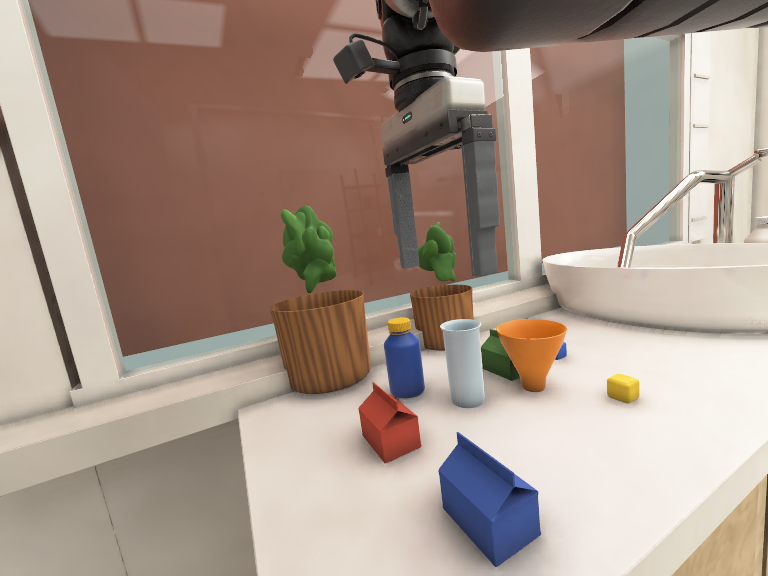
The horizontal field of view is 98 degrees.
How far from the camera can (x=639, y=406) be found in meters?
0.498

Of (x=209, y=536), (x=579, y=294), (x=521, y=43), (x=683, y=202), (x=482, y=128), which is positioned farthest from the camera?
(x=683, y=202)

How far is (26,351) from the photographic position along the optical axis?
618mm

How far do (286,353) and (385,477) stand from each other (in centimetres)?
34.2

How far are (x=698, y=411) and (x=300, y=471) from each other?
0.564 metres

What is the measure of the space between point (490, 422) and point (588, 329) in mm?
499

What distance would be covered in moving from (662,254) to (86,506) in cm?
166.7

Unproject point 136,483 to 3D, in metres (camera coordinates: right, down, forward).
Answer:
(-0.531, 0.420, 0.713)

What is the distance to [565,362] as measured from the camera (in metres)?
0.675

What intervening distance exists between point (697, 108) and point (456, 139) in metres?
1.999

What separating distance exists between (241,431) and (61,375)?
39.2cm

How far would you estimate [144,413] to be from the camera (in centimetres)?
59.0

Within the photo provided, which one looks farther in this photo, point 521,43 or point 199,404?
point 199,404

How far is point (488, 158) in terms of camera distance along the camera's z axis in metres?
0.292

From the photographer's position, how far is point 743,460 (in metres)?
0.375

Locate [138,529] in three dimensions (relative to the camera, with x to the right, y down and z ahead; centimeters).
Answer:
(-53.4, 52.5, 72.2)

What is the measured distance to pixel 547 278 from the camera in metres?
1.102

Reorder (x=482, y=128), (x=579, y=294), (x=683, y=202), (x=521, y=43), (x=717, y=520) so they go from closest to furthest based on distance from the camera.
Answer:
1. (x=521, y=43)
2. (x=482, y=128)
3. (x=717, y=520)
4. (x=579, y=294)
5. (x=683, y=202)

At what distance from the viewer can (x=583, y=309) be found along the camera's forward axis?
93.4 centimetres

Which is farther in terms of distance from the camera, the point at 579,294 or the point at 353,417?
the point at 579,294

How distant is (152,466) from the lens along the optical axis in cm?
72.4

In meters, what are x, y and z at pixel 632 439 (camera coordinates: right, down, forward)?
(0.322, 0.197, 0.431)
